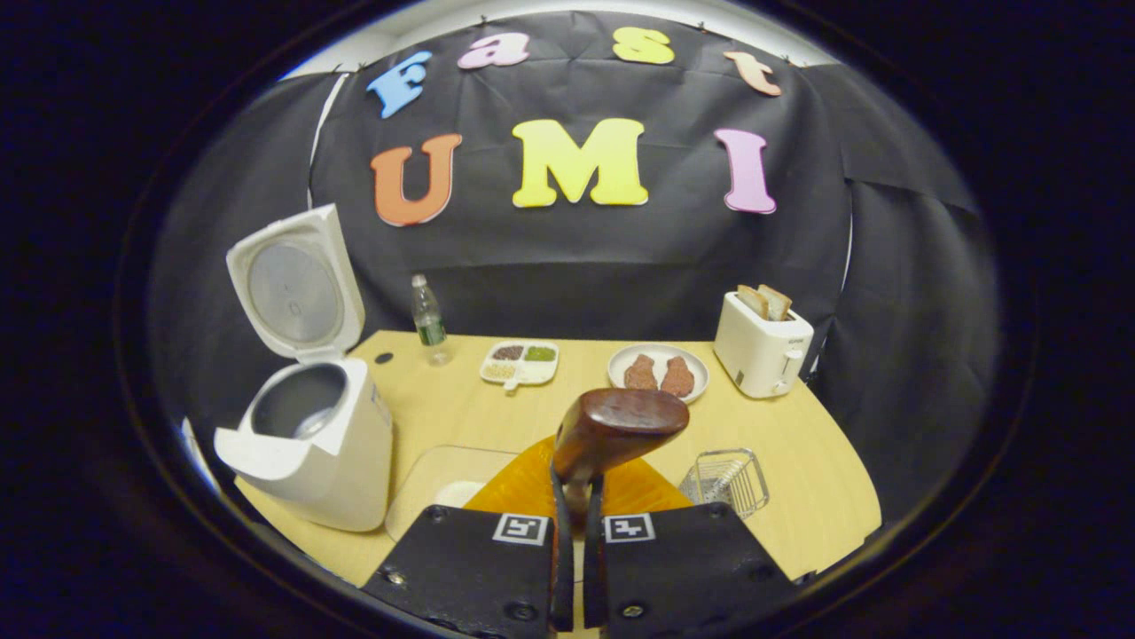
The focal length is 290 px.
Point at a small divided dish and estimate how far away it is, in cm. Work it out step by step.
Position in the image: (521, 360)
Edges: (481, 366), (557, 366)
Apparent size = 557 - 481 = 76 px
Physical size ≈ 16.5 cm
Depth = focal length * physical size / apparent size = 290 * 16.5 / 76 = 63.0 cm
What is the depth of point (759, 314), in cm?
45.2
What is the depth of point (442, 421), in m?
0.443
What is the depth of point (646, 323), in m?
0.798
